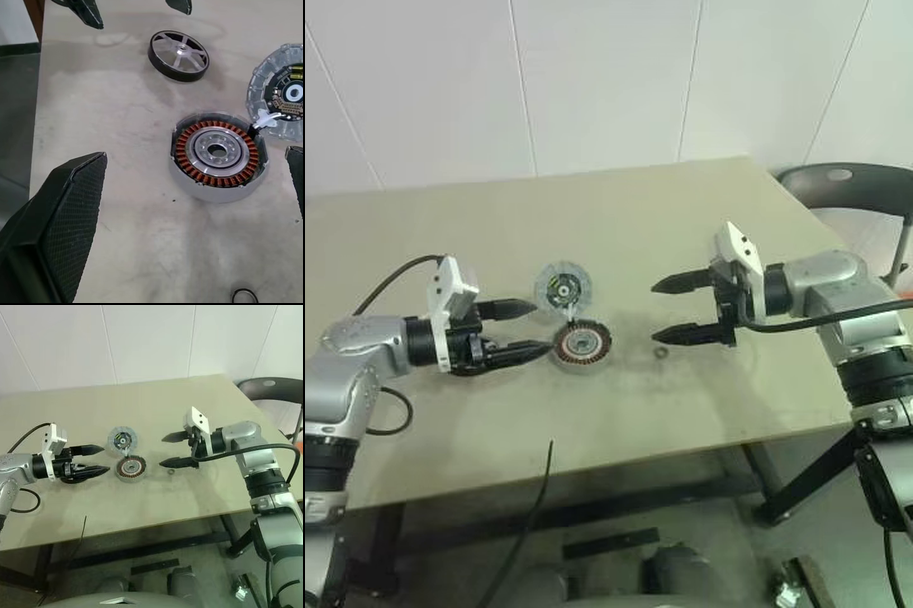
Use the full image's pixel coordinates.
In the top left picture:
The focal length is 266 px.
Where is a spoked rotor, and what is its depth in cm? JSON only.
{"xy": [178, 55], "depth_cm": 34.3}
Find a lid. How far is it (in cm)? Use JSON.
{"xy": [299, 90], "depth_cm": 24.1}
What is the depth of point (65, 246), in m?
0.07
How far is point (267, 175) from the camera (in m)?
0.26
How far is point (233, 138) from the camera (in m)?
0.26
